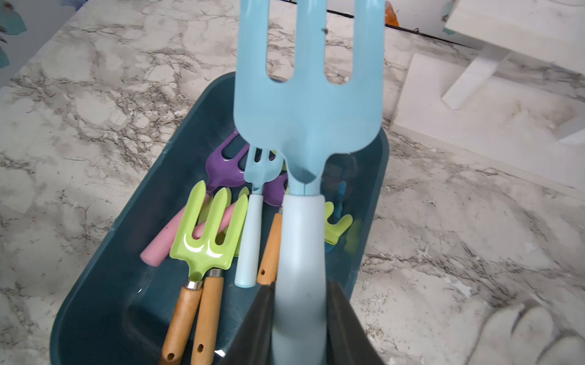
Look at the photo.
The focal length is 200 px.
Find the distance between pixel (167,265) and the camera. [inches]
10.4 inches.
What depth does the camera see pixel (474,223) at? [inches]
10.9 inches.
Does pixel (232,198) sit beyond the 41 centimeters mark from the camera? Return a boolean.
False
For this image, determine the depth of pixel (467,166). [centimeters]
30.2 centimeters.
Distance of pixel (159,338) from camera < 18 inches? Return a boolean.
True
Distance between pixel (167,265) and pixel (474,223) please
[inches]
16.1 inches.
